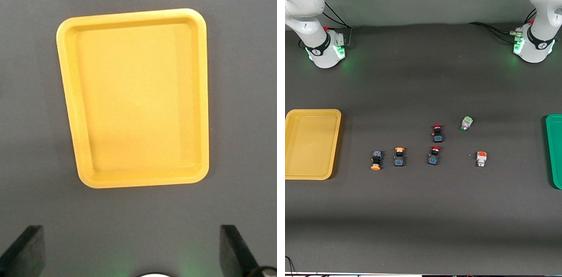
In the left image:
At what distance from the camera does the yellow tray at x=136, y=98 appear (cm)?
58.8
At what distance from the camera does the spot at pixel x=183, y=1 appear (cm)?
52.6
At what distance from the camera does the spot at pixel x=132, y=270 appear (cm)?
73.1
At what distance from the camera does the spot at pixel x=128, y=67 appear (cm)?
56.8
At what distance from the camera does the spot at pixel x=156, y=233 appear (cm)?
69.1
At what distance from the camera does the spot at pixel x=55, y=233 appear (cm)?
70.8
